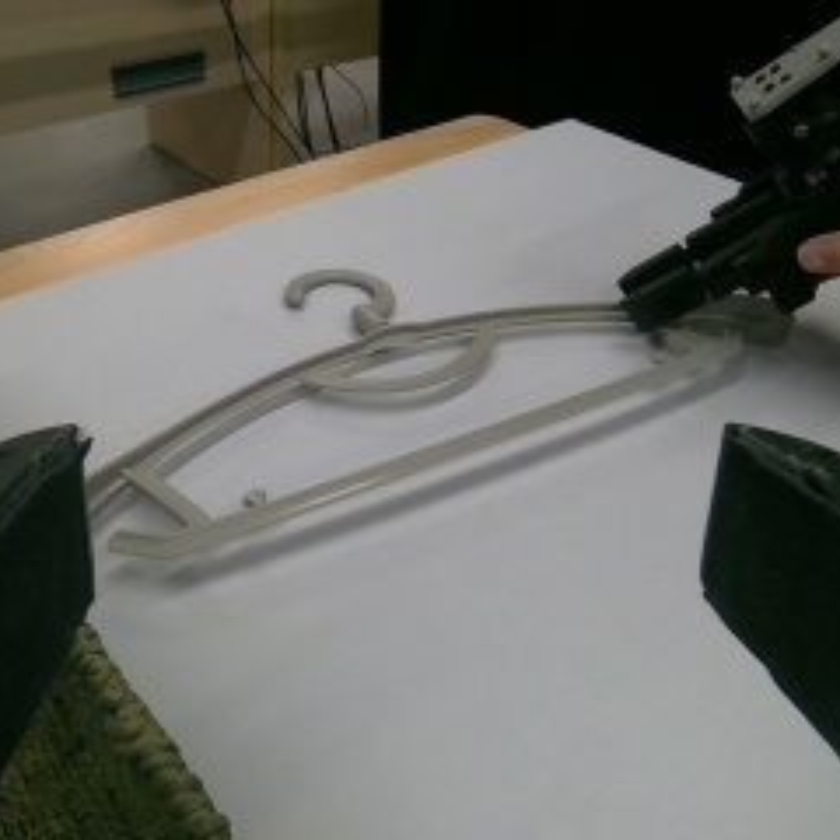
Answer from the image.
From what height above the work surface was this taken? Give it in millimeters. 240 mm
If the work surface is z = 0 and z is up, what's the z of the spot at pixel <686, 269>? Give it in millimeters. 44 mm
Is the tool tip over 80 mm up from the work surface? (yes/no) yes
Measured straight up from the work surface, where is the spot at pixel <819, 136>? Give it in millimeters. 120 mm
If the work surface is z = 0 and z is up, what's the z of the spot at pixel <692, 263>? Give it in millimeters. 45 mm
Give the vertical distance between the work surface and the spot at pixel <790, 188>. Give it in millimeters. 92 mm
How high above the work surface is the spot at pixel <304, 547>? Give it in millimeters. 0 mm
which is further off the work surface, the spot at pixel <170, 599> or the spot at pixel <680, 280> the spot at pixel <680, 280>
